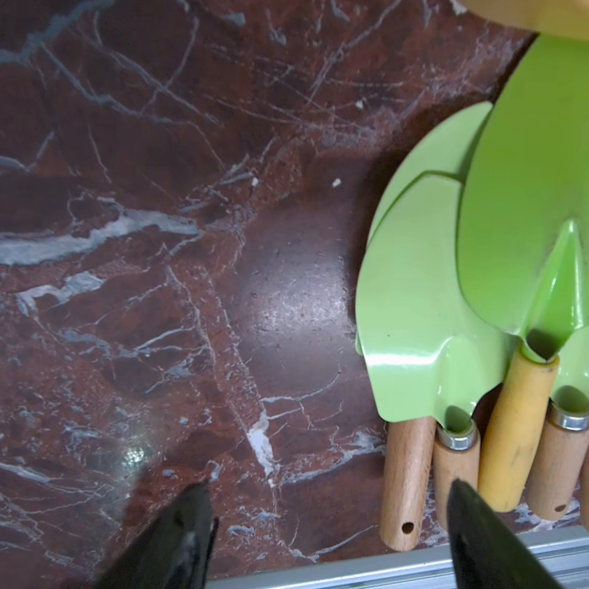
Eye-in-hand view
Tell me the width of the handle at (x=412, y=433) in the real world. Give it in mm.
21 millimetres

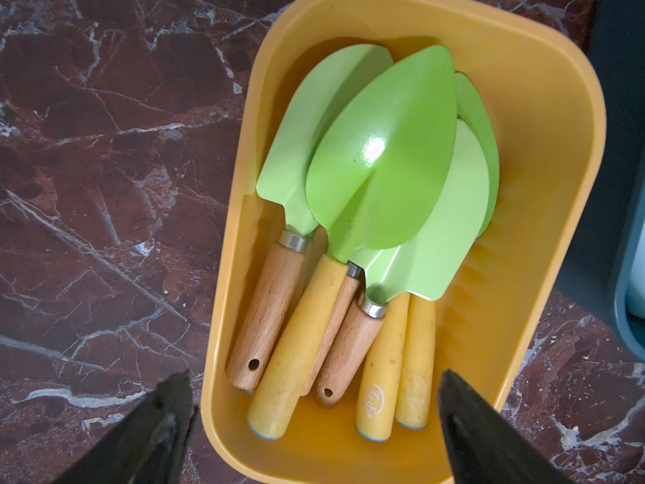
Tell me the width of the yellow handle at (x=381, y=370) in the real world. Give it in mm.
22 millimetres

